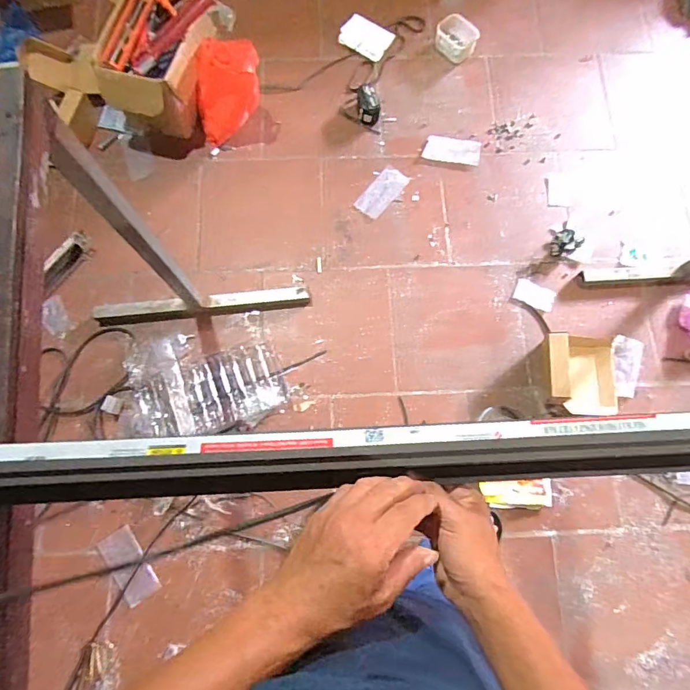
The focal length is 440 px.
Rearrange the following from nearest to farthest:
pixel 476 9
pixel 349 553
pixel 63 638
pixel 349 553, pixel 63 638, pixel 476 9

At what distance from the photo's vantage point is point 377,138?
59.34 inches

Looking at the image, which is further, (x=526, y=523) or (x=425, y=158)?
(x=425, y=158)

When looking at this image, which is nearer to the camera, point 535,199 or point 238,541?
point 238,541

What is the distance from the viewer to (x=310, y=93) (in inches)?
60.86

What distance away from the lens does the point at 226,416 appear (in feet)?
4.206

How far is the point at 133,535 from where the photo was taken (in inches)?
47.73

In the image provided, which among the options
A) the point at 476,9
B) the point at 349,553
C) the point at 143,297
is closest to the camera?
the point at 349,553

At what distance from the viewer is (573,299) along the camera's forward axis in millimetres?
1389

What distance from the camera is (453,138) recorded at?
1.513m

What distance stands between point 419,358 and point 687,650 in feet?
3.431

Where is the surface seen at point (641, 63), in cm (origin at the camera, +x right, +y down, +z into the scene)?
(107.1, -101.5, 160.5)

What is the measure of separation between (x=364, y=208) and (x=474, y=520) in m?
1.206

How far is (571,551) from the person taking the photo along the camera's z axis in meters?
1.228

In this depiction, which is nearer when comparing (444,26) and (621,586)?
(621,586)

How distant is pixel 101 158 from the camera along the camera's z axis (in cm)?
149.1

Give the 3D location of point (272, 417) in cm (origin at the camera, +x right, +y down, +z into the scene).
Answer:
(-20.9, 20.9, 127.9)

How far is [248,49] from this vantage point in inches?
52.36

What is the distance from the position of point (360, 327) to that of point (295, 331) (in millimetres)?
201

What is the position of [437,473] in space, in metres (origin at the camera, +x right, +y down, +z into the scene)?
(0.095, 0.130, 0.453)

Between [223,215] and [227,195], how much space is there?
0.071m

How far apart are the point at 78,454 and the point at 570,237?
1.416 m

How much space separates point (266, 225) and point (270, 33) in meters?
0.757
